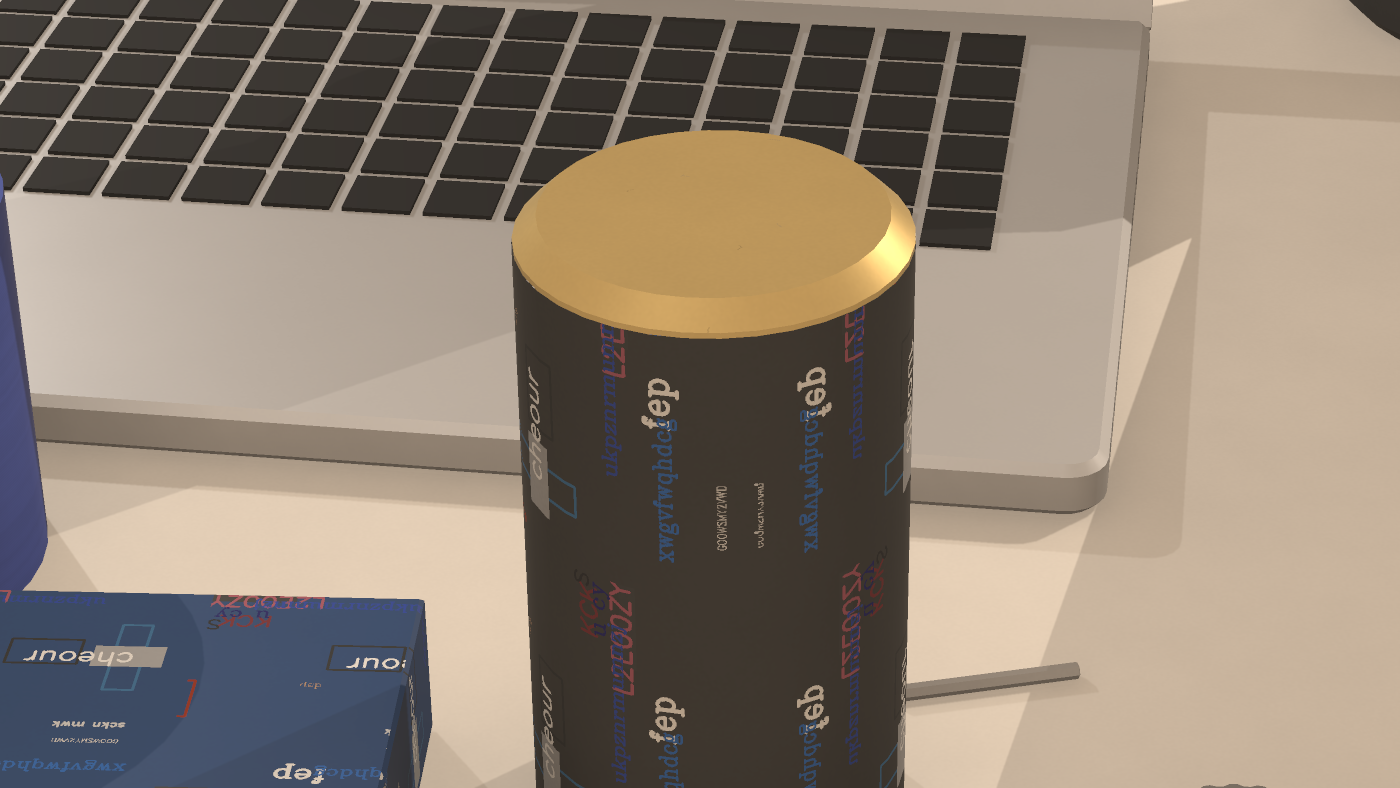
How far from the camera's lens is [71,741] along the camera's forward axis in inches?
23.87

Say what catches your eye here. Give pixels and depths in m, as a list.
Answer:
- laptop (405, 152): 0.832 m

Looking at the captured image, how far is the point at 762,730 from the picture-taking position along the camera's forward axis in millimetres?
587

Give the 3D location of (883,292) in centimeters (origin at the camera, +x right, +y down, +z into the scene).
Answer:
(2.9, -1.6, 56.0)

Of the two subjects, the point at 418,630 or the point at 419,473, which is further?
the point at 419,473

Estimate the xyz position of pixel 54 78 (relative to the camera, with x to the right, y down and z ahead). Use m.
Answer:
(-0.159, -0.078, 0.869)

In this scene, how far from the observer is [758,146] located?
593 mm

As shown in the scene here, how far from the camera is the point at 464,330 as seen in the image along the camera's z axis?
0.761 meters

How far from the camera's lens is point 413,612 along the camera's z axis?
639 millimetres

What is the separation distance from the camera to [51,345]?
75.8 cm

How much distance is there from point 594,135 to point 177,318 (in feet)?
0.401

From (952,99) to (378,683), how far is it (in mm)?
288

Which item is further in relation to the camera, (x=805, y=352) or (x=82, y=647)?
(x=82, y=647)

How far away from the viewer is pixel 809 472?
22.23 inches

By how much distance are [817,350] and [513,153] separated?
28.8 cm

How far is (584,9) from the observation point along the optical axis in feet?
2.958

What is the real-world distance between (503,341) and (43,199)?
12.9 cm

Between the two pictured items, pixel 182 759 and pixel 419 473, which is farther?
pixel 419 473
